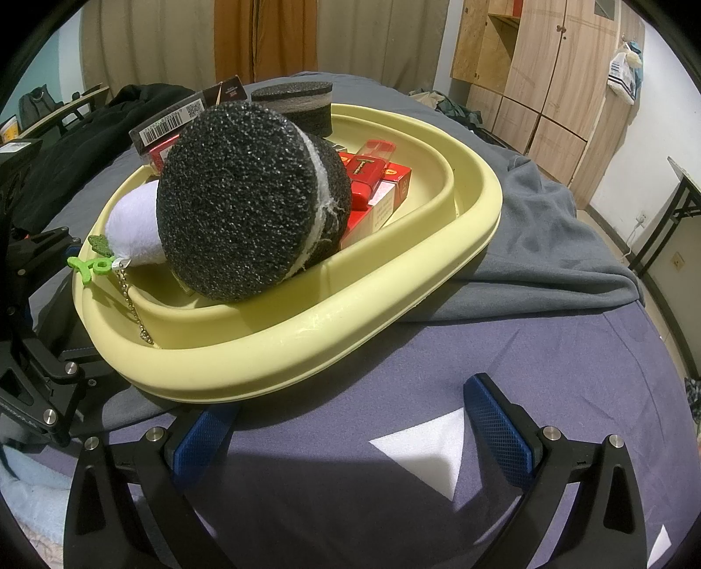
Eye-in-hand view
Please tell me the depth of the spot at (258, 356) as seen from the camera. (in cm) No need to be exact. Digits only. 7
Of the two, the spot at (432, 335) and the spot at (236, 392), which is closest to the camera? spot at (236, 392)
How much depth separates the spot at (530, 406) from the spot at (548, 149) (cm)? No need to be exact. Digits only. 99
Which one is less deep in the scene, the spot at (408, 430) or the spot at (553, 312)? spot at (408, 430)
Estimate, in the real 3D scene, the distance from the spot at (548, 149) to the spot at (408, 430). (in cm) No need to be exact. Digits only. 175
